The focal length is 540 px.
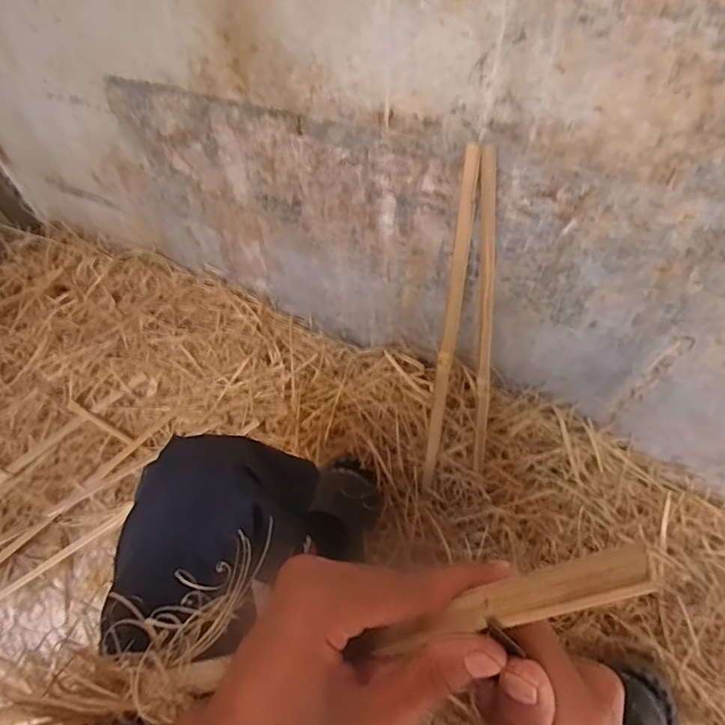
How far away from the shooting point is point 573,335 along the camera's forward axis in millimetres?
780

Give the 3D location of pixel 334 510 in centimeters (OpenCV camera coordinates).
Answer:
(-4.7, 25.0, 91.1)

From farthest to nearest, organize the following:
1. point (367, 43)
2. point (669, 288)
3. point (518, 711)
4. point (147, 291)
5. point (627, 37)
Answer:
point (147, 291) > point (669, 288) > point (367, 43) > point (627, 37) > point (518, 711)

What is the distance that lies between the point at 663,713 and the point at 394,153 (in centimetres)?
84.5

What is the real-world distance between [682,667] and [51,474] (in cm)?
110.1

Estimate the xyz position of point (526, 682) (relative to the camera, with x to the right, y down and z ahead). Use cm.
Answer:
(6.6, 12.9, 21.8)

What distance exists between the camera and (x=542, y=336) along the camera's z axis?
805 mm

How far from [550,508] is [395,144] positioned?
0.584 m

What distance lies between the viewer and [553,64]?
0.504 m

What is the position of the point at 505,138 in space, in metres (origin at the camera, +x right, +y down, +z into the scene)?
(0.154, -0.241, 0.581)

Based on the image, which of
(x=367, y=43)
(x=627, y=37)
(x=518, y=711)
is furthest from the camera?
(x=367, y=43)

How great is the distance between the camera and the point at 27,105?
0.866 m

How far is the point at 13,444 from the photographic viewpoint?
40.47 inches

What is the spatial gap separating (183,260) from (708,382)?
35.42 inches

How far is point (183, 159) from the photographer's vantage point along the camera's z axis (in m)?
0.814

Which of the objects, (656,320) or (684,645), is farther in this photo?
(684,645)

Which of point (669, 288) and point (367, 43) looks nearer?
point (367, 43)

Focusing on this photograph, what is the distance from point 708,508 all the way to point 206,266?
993 mm

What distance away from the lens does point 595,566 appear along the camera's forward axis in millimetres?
206

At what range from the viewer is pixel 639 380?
0.797 m

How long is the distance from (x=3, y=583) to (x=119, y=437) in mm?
299

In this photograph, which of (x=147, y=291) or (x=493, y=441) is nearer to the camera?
(x=493, y=441)

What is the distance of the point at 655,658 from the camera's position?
810mm
